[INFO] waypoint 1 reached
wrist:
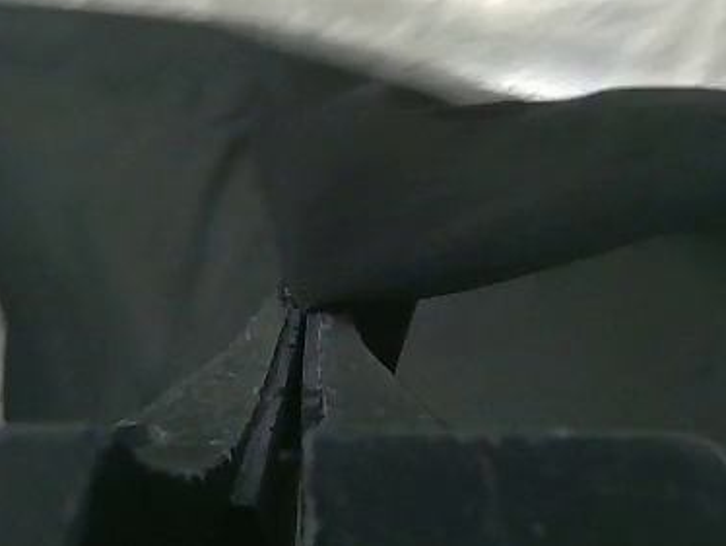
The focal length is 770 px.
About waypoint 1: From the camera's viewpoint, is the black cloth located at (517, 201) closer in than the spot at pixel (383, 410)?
no
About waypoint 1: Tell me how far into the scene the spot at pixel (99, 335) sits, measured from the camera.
0.479 m
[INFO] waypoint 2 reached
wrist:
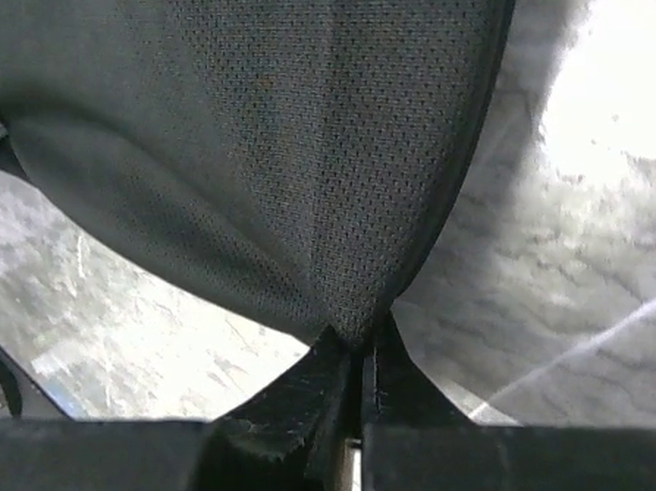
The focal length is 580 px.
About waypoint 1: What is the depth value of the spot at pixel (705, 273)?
0.244 m
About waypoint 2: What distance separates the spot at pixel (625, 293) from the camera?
0.103 m
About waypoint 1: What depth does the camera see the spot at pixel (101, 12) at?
0.410 m
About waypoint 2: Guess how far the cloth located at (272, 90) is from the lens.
0.127 m
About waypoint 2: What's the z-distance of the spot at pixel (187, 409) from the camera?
0.258 m
